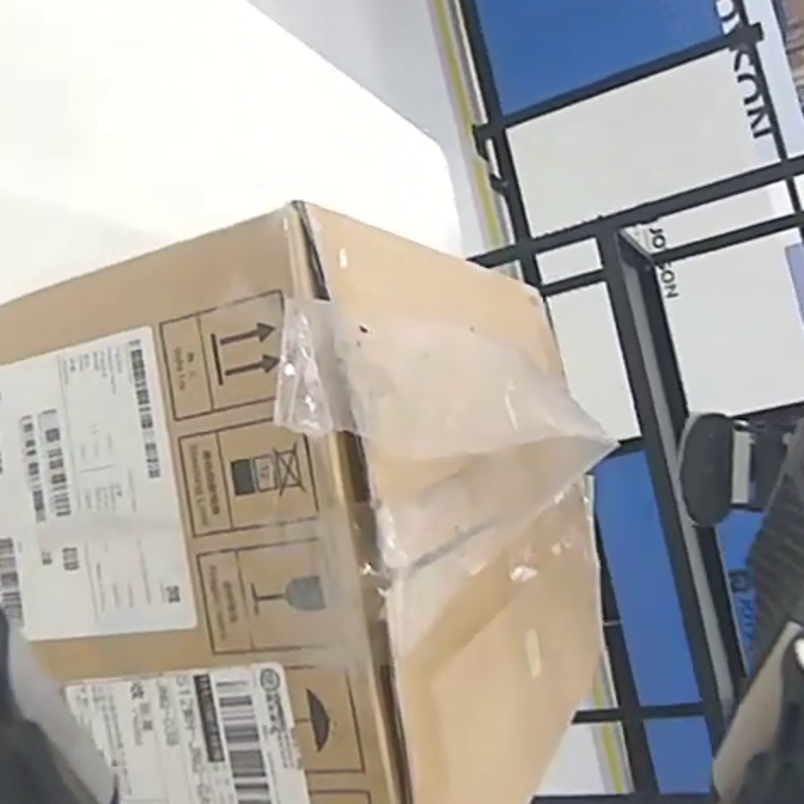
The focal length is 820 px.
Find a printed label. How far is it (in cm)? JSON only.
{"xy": [69, 436], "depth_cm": 28.4}
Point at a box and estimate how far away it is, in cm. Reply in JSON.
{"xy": [273, 492], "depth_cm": 25.3}
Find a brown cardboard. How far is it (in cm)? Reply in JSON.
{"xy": [441, 656], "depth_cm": 27.2}
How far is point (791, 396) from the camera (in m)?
3.028
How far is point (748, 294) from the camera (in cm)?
307.1
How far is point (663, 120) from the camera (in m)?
3.174
